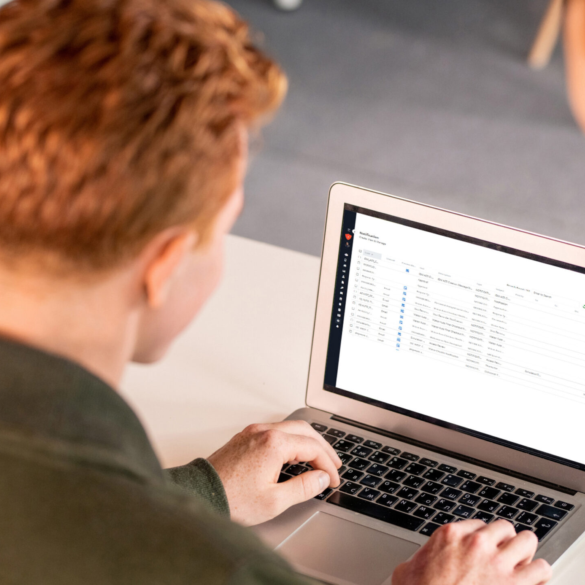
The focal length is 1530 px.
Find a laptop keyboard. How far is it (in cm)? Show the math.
Location: (425, 489)
Endpoints: (286, 464), (564, 517)
Size in the image = √((564 - 286)² + (517 - 464)²) = 283 px
Real size ≈ 26.4 cm
Distance from the camera = focal length · real size / size in the image = 1530 · 26.4 / 283 = 142.7 cm
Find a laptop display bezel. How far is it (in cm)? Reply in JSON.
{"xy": [443, 432], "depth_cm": 147.1}
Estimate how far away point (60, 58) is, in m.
1.061
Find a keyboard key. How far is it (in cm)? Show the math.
Location: (375, 510)
Endpoints: (330, 496), (422, 524)
Size in the image = √((422 - 330)² + (524 - 496)²) = 96 px
Real size ≈ 8.8 cm
Distance from the camera = focal length · real size / size in the image = 1530 · 8.8 / 96 = 140.3 cm
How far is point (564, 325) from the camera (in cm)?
139.0
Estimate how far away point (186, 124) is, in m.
1.082
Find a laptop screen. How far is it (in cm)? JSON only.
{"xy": [475, 337], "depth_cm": 142.9}
